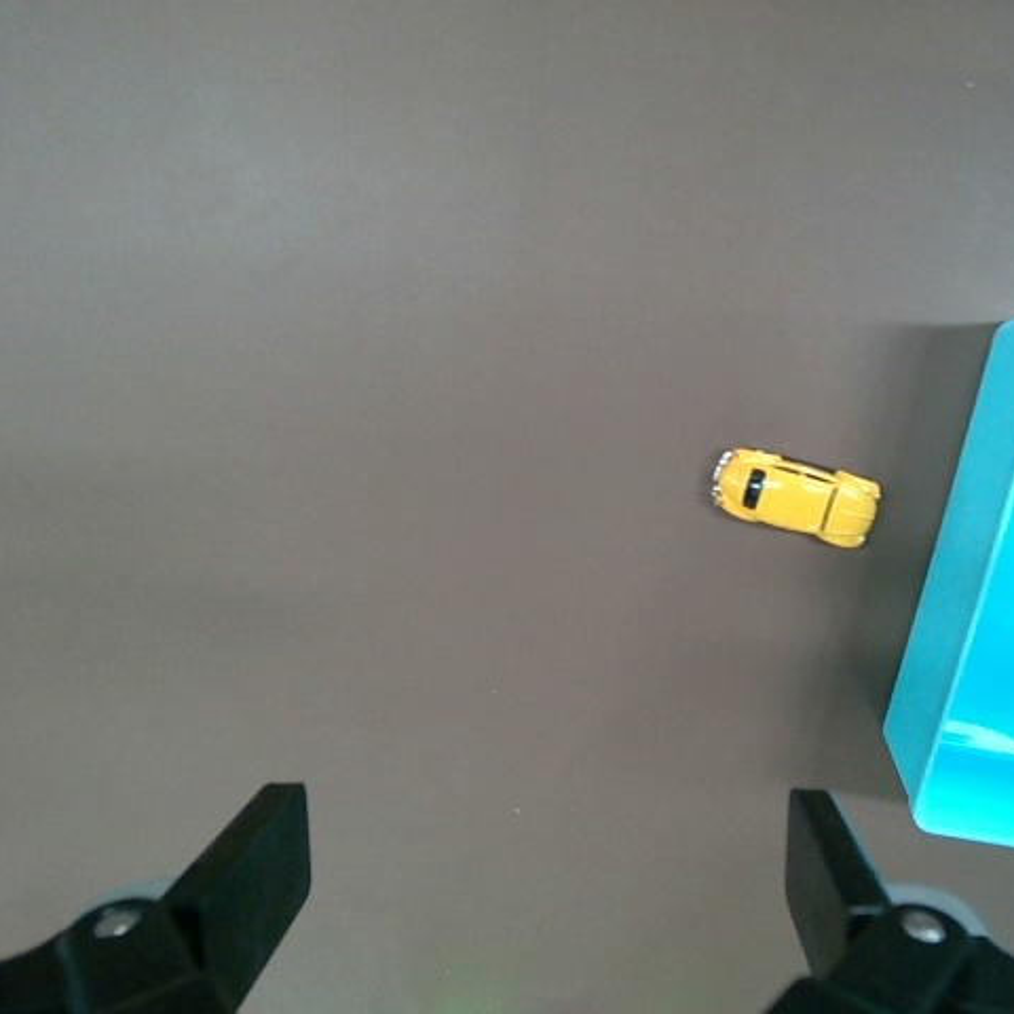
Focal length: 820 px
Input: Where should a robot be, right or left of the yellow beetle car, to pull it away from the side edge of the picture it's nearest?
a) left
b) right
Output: a) left
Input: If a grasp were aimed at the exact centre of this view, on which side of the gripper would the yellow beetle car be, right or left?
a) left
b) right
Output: b) right
